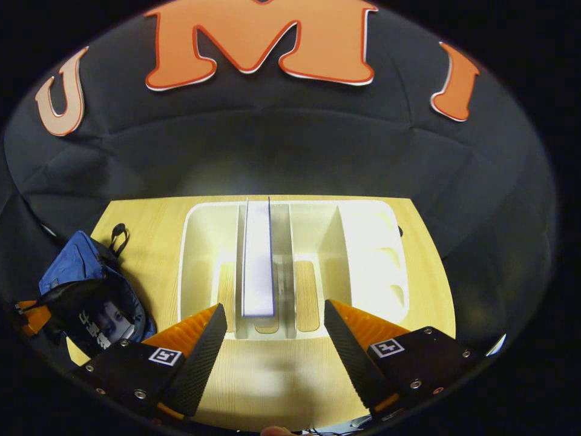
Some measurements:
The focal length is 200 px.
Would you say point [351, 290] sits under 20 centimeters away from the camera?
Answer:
No
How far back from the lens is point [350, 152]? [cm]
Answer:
Approximately 44.3 centimeters.
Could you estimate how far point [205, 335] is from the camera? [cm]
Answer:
8.7 centimeters.
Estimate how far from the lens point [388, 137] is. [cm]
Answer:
39.2 centimeters from the camera.
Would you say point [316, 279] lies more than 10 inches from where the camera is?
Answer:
Yes
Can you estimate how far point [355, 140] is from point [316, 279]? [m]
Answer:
Close to 0.377 meters.
